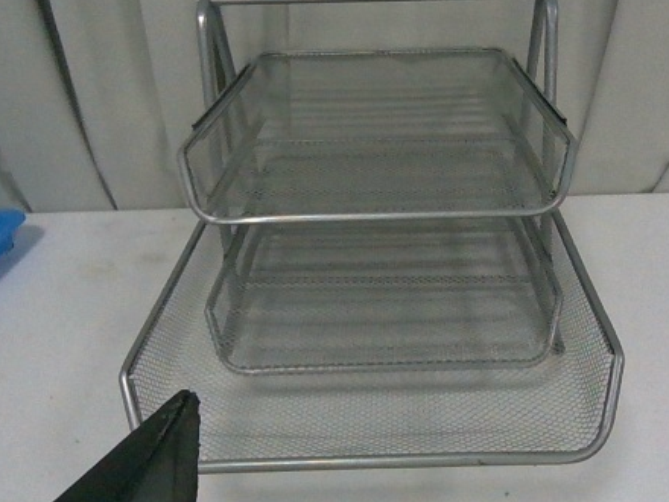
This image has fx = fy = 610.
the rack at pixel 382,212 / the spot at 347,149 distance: 322 millimetres
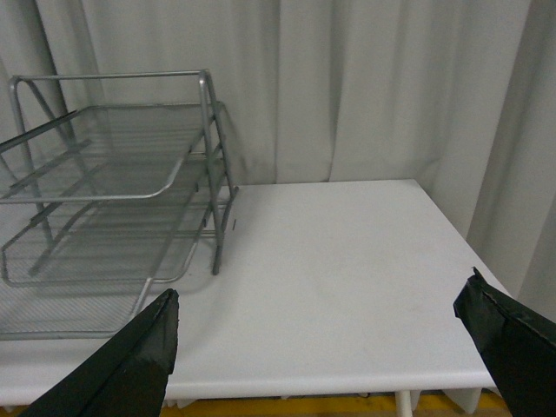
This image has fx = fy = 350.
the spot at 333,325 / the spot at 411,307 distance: 106 millimetres
